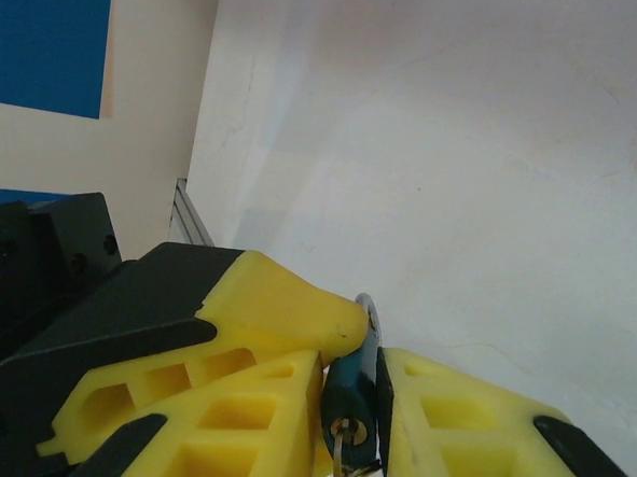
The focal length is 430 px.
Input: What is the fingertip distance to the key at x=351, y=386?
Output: 0.4 inches
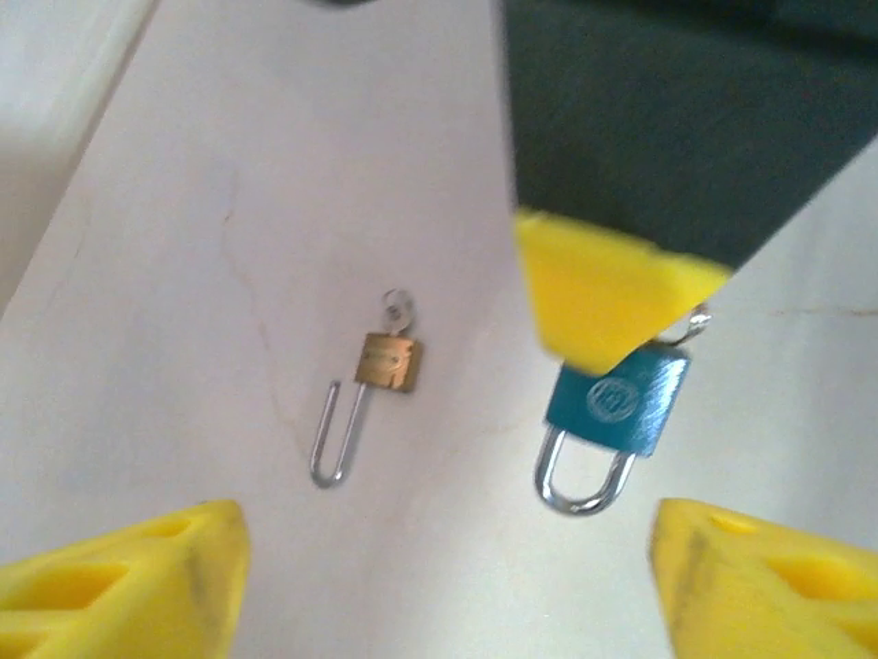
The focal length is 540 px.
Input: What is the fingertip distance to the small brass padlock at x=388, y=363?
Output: 6.6 inches
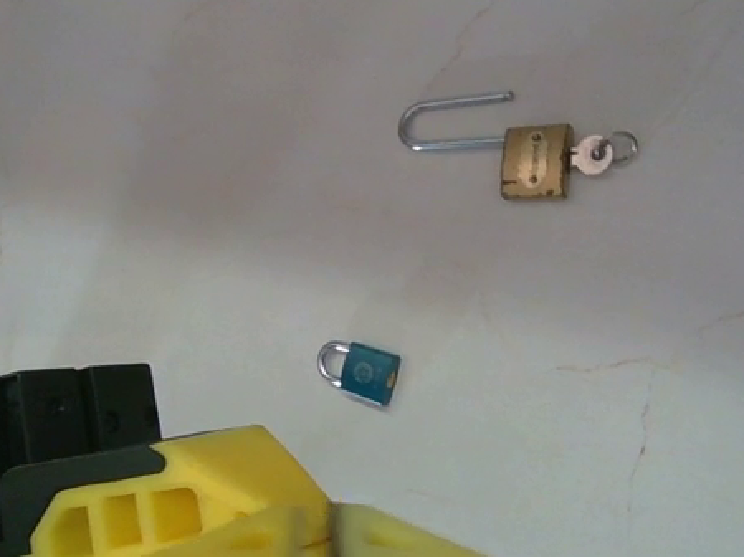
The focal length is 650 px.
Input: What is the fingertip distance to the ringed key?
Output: 8.7 inches
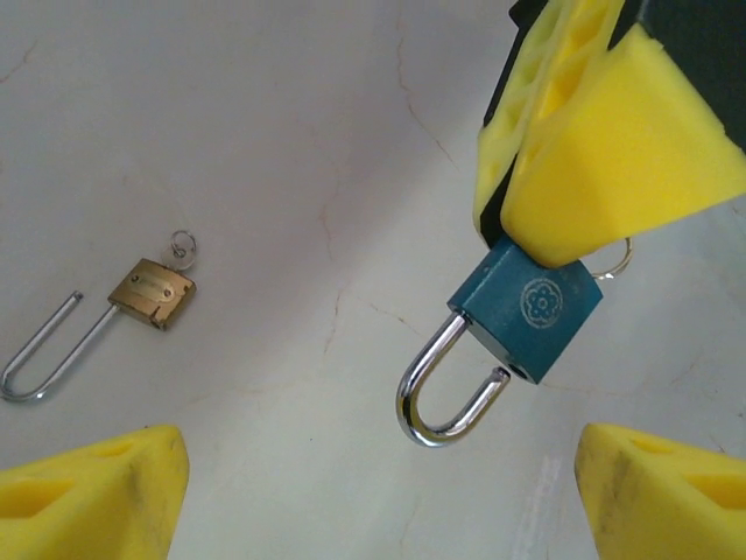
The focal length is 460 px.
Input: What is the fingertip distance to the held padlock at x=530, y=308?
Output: 1.6 inches
